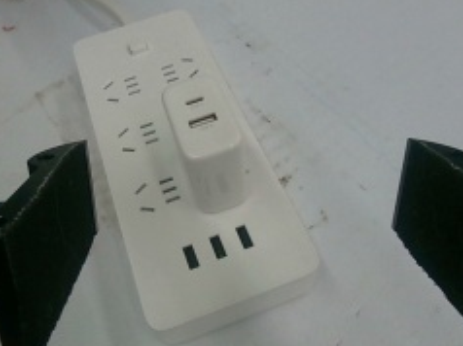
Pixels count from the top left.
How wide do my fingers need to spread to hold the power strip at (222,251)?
82 mm
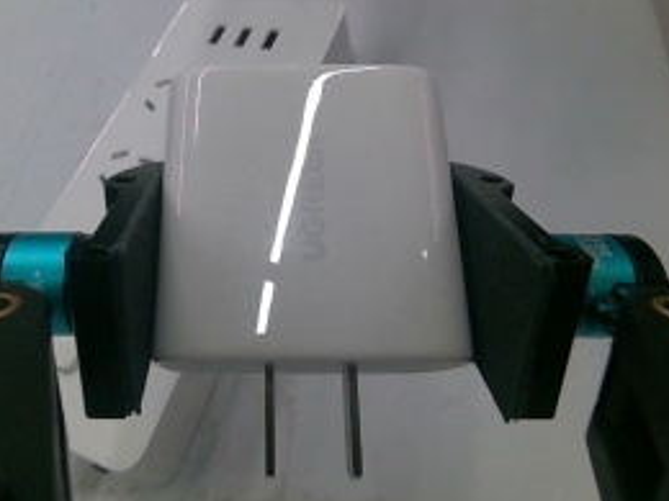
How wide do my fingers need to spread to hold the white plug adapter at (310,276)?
51 mm
